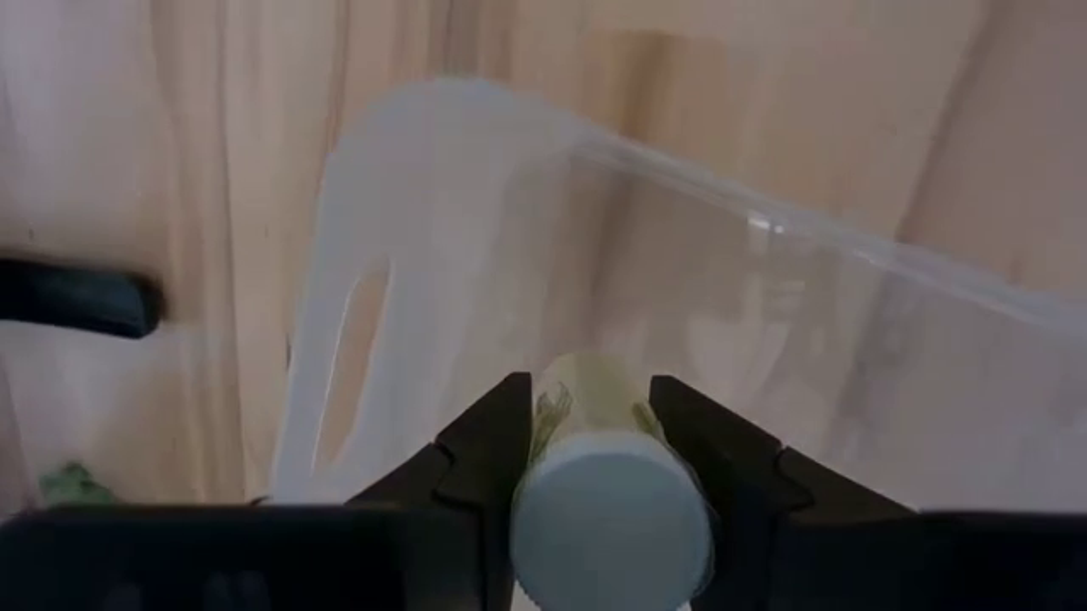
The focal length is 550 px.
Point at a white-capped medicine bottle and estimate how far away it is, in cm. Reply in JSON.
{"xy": [607, 503], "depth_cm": 6.8}
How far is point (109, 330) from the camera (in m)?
0.201
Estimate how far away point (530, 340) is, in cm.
17.9
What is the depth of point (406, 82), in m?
0.161
